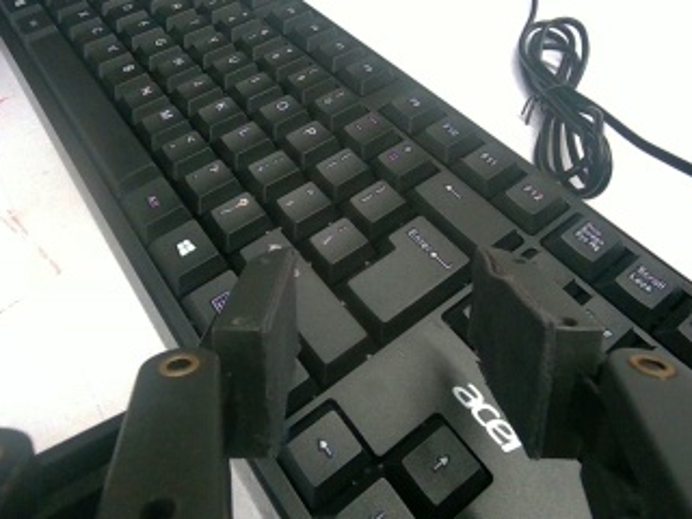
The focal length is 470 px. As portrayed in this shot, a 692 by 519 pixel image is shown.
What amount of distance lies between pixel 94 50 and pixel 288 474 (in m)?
0.194

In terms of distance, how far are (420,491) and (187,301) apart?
79 millimetres

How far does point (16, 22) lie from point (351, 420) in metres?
0.242

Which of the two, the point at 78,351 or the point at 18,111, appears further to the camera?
the point at 18,111

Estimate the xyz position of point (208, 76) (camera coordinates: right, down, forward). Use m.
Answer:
(-0.055, -0.074, 0.188)

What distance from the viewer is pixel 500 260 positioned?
3.57 inches

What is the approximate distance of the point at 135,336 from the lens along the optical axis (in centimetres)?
14.8

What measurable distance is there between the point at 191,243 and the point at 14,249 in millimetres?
75

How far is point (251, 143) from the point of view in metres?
0.165

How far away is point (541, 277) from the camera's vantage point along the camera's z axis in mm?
84

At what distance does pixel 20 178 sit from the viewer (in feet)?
0.612

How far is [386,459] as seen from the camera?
11.2 centimetres

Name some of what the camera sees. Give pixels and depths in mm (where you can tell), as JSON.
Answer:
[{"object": "coiled cable", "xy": [563, 98]}, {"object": "logo panel", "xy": [485, 416], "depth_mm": 116}]

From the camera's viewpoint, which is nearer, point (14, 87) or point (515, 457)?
point (515, 457)

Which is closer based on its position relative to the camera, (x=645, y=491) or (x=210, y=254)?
(x=645, y=491)

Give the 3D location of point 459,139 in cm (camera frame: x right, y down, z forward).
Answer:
(3.9, -4.2, 16.4)

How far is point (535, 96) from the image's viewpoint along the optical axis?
0.662 ft

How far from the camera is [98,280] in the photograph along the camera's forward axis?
0.522 feet
